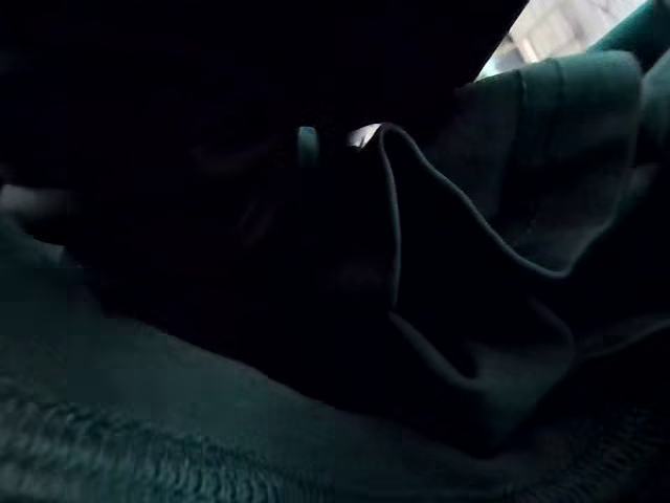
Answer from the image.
What's the z-distance of the ribbed hem @ (158, 461) from the camera?
(A) 0.07m (B) 0.14m (C) 0.04m
Answer: A
What's the depth to the surface at (62, 368)?
(A) 0.12m (B) 0.07m
Answer: B
Which one's further back, the surface at (43, 274) or the surface at (146, 403)?
(A) the surface at (146, 403) (B) the surface at (43, 274)
Answer: B
